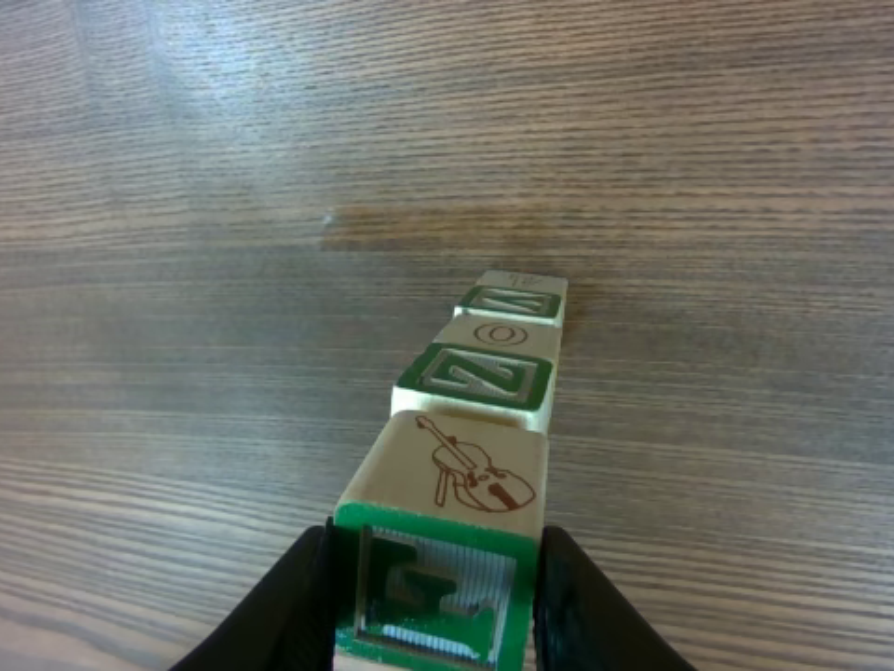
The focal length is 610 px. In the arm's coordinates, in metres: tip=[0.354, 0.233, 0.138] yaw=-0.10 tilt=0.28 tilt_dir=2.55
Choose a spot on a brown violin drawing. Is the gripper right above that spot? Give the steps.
Brown violin drawing: pixel (490, 491)
Spot straight below the gripper: (436, 555)
Gap right in the picture: about 0.008 m
Gap up in the picture: about 0.011 m
Picture right, in the arm's axes = (cos(yaw), sin(yaw)) = (cos(-0.10), sin(-0.10)) = (0.995, -0.100)
Picture up, in the arm's axes = (-sin(yaw), cos(yaw)) = (0.100, 0.995)
Move = gap right * picture right + gap up * picture up = 0.008 * (0.995, -0.100) + 0.011 * (0.100, 0.995) = (0.009, 0.010) m
Target = tip + move = (0.354, 0.233) + (0.009, 0.010) = (0.363, 0.243) m
Length of the move = sqrt(0.009^2 + 0.010^2) = 0.013 m
Lined up (within 0.02 m)? 0.013 < 0.02, so yes
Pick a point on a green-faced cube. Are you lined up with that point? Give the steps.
Green-faced cube: pixel (446, 494)
Spot straight below the gripper: (436, 555)
Gap right in the picture: about 0.002 m
Gap up in the picture: about 0.011 m
Picture right, in the arm's axes = (cos(yaw), sin(yaw)) = (cos(-0.10), sin(-0.10)) = (0.995, -0.100)
Picture up, in the arm's axes = (-sin(yaw), cos(yaw)) = (0.100, 0.995)
Move = gap right * picture right + gap up * picture up = 0.002 * (0.995, -0.100) + 0.011 * (0.100, 0.995) = (0.003, 0.011) m
Target = tip + move = (0.354, 0.233) + (0.003, 0.011) = (0.357, 0.244) m
Length of the move = sqrt(0.003^2 + 0.011^2) = 0.011 m
Lined up (within 0.02 m)? 0.011 < 0.02, so yes
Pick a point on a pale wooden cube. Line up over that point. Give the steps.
Pale wooden cube: pixel (520, 297)
Spot straight below the gripper: (436, 555)
Gap right in the picture: about -0.002 m
Gap up in the picture: about 0.017 m
Picture right, in the arm's axes = (cos(yaw), sin(yaw)) = (cos(-0.10), sin(-0.10)) = (0.995, -0.100)
Picture up, in the arm's axes = (-sin(yaw), cos(yaw)) = (0.100, 0.995)
Move = gap right * picture right + gap up * picture up = -0.002 * (0.995, -0.100) + 0.017 * (0.100, 0.995) = (0.000, 0.017) m
Target = tip + move = (0.354, 0.233) + (0.000, 0.017) = (0.354, 0.250) m
Length of the move = sqrt(0.000^2 + 0.017^2) = 0.017 m
Already lined up (within 0.02 m)? 0.017 < 0.02, so yes
